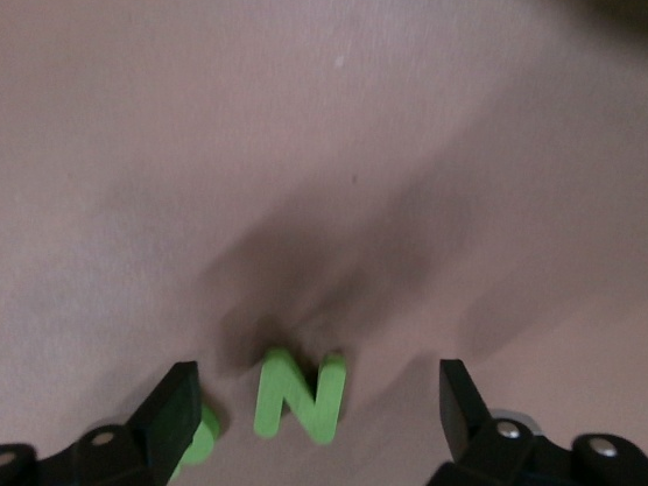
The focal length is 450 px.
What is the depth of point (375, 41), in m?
0.145
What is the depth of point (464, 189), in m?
0.155
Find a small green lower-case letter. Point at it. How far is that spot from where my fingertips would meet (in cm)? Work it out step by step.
Where the fingertips would meet: pixel (319, 372), depth ≈ 16.4 cm
Small green lower-case letter: pixel (282, 384), depth ≈ 15.8 cm
Ahead = object depth − fingertip depth = 15.8 − 16.4 = -0.6 cm
Right of the fingertips ≈ -1.2 cm
Down from the fingertips ≈ 0.2 cm
Straight-line distance = √(ahead² + right² + down²) = √((-0.6)² + (-1.2)² + 0.2²) = 1.4 cm
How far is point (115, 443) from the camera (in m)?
0.104
